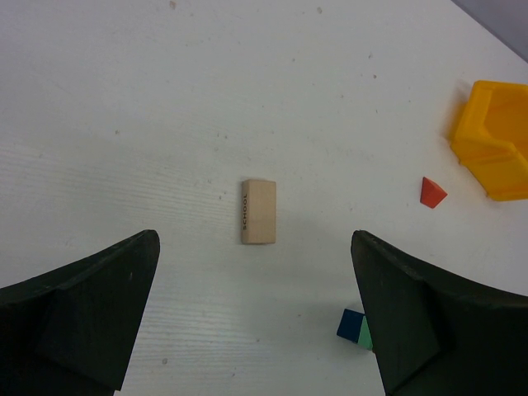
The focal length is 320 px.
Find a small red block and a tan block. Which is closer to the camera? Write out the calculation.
Small red block: pixel (433, 194), depth ~ 44.0 cm
Tan block: pixel (259, 193), depth ~ 30.1 cm
Comparison: 30.1 < 44.0
Closer: tan block
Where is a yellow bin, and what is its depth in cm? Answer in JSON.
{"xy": [483, 146], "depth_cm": 44.6}
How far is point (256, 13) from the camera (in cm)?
33.7
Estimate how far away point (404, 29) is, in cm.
46.2
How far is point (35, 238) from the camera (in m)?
0.224
